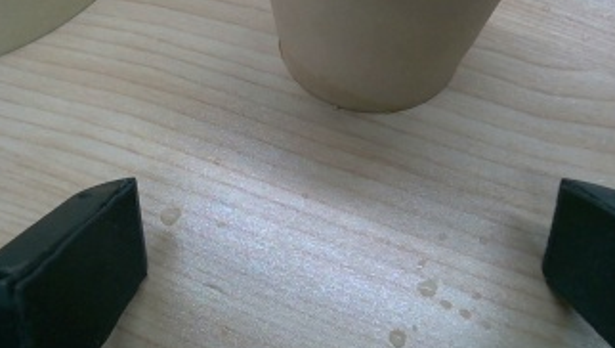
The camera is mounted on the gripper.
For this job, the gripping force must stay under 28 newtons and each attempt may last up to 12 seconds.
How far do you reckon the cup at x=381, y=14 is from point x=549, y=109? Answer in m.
Around 0.066 m

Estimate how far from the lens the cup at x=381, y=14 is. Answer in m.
Around 0.080 m

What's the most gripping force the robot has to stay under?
The gripping force has to stay under 28 newtons.

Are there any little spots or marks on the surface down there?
Yes, there are several small spots on the surface.

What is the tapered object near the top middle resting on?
On a wood-grain surface

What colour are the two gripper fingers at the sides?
Black or very dark

